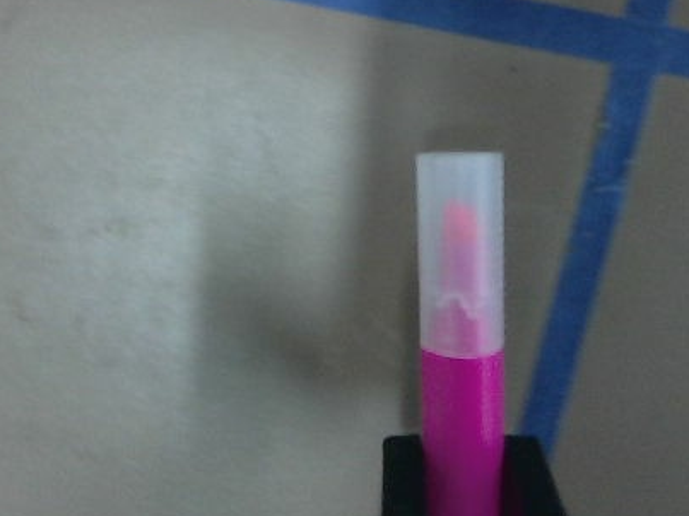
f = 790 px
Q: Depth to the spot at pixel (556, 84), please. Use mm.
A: 177 millimeters
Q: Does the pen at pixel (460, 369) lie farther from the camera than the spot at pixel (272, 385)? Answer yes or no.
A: No
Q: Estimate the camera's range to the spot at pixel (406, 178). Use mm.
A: 183 millimeters
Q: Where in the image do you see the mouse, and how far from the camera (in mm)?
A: Can't see any mouse
